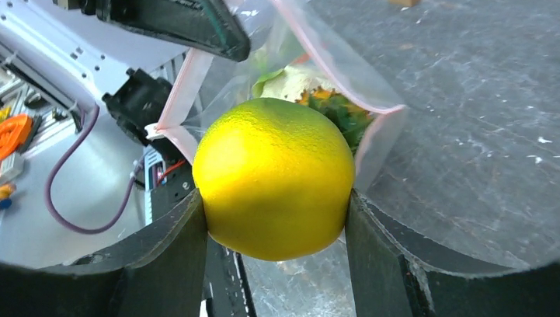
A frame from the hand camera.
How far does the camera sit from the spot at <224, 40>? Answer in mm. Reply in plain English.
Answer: Close to 195 mm.
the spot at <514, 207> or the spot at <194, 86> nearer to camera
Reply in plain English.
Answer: The closer one is the spot at <194, 86>.
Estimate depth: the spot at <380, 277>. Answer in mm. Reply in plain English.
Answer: Close to 88 mm.
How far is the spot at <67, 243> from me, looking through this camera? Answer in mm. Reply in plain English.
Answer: I'd say 544 mm.
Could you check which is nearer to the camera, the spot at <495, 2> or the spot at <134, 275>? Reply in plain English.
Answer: The spot at <134, 275>, it seems.
